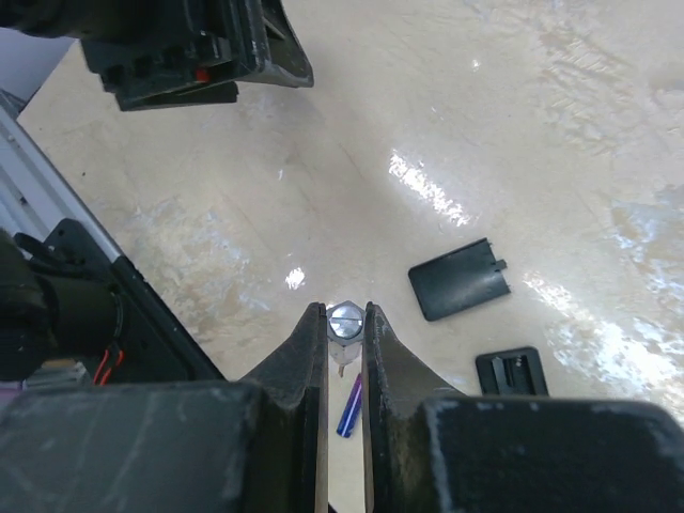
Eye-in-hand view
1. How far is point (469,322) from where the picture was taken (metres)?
Roughly 0.271m.
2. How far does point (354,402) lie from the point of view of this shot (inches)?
Roughly 11.2in.
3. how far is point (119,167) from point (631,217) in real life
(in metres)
Roughly 0.405m.
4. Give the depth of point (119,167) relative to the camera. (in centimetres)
Roughly 37.8cm.
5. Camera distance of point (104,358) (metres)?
Roughly 0.332m.
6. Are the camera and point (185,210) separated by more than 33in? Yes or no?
No.
